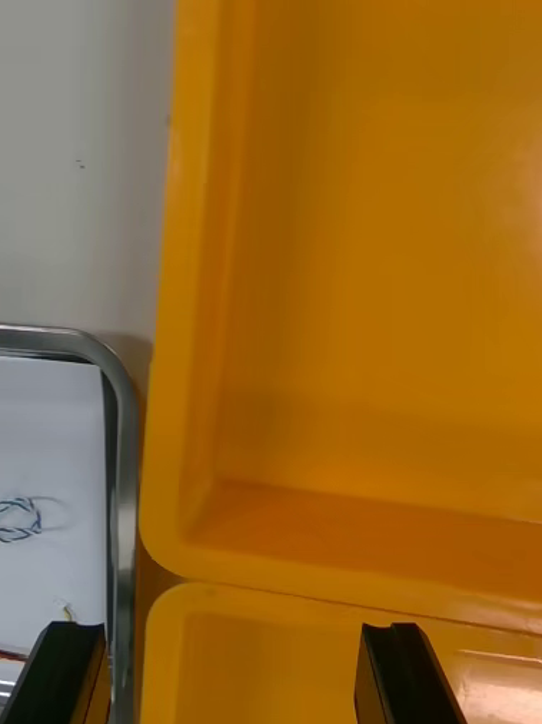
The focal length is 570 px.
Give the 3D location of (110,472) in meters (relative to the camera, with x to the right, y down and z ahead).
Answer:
(-0.088, 0.061, 0.305)

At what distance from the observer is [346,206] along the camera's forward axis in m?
0.27

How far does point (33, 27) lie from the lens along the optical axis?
10.36 inches

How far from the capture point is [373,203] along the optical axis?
0.892ft

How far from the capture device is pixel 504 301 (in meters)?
0.28

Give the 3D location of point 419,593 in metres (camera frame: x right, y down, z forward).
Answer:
(0.062, 0.097, 0.239)

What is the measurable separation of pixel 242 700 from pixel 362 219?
0.28 m

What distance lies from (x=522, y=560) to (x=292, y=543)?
0.11 meters

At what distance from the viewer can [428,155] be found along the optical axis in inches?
10.48

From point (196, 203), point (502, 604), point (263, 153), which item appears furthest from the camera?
point (263, 153)

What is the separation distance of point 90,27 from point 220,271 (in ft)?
0.43

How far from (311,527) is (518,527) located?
0.363 feet

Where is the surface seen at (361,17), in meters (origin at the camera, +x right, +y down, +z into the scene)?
(0.041, -0.155, 0.257)

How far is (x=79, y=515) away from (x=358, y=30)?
28.5cm

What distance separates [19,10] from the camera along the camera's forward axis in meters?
0.26

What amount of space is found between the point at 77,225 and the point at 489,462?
0.792 feet

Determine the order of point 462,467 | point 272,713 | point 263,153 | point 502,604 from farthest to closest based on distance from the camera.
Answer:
1. point 272,713
2. point 462,467
3. point 263,153
4. point 502,604

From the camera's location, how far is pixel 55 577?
12.63 inches

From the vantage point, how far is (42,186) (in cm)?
27.9

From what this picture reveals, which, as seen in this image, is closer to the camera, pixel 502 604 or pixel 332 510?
pixel 502 604

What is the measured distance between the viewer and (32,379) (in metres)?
0.30

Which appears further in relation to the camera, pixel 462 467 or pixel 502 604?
pixel 462 467

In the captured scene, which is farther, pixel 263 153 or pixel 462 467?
pixel 462 467
